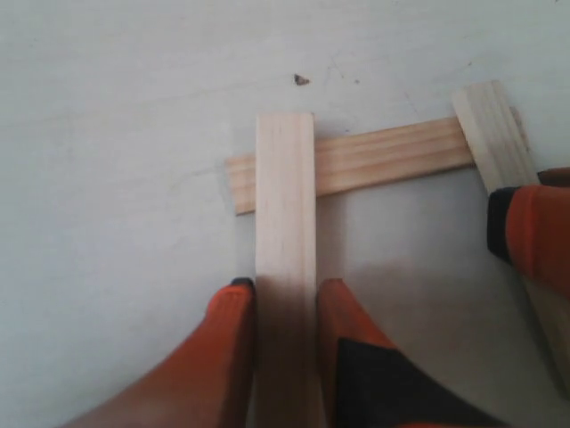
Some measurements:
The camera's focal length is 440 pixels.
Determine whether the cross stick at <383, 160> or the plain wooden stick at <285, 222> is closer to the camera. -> plain wooden stick
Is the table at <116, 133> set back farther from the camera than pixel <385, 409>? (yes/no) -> yes
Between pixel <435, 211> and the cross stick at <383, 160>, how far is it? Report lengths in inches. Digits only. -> 1.1
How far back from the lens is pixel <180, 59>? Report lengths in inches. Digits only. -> 5.9
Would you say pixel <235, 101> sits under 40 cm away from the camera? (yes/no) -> yes
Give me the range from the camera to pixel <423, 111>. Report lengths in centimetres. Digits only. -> 16.7
